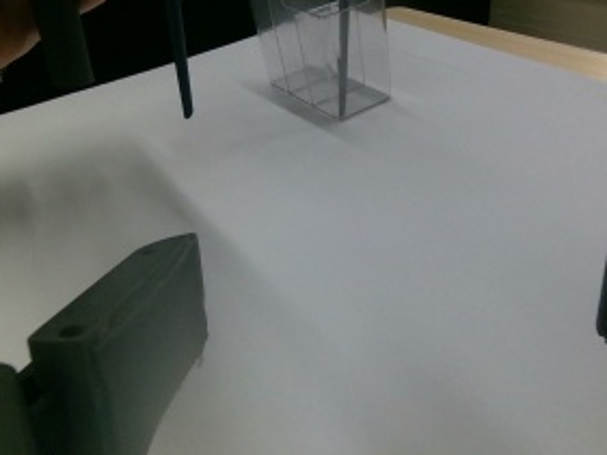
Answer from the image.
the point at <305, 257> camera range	0.268 meters
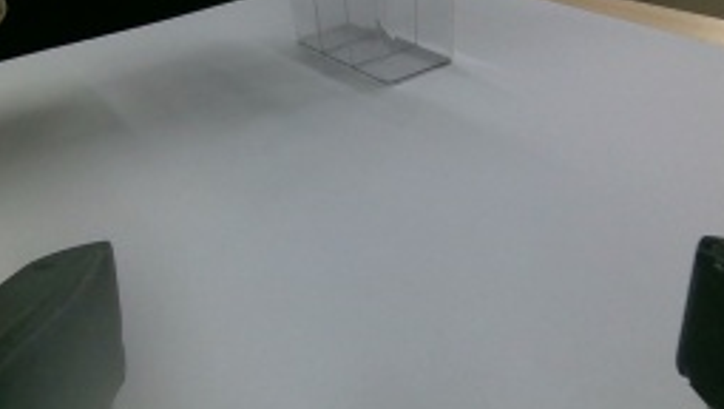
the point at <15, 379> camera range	0.059 meters
